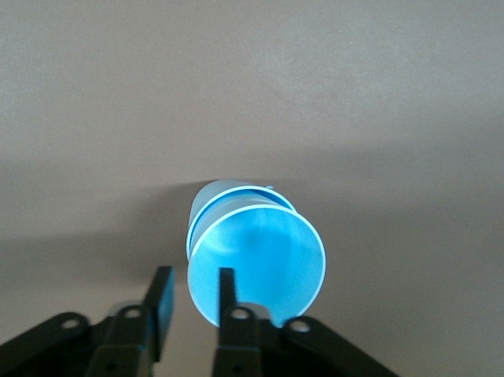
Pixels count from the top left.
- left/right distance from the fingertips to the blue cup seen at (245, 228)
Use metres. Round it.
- Right 0.03 metres.
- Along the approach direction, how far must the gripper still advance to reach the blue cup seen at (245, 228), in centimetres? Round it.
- 13 centimetres.
